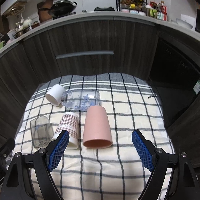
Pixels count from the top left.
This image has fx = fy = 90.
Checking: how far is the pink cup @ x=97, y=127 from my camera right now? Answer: Roughly 216 millimetres.
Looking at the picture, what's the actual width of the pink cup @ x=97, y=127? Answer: Roughly 66 millimetres.
